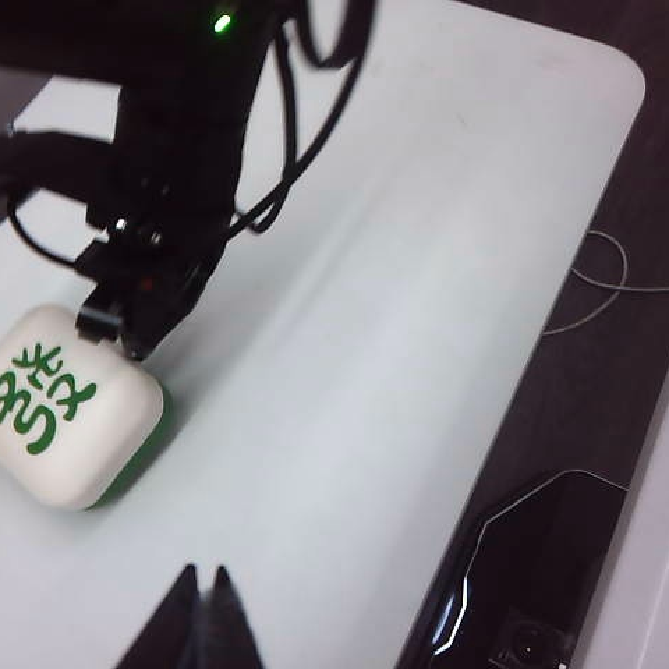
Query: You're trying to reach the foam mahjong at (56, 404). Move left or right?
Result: left
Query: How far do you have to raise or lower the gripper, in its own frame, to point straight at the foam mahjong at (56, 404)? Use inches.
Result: 5 inches down
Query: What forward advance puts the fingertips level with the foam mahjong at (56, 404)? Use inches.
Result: about 8 inches
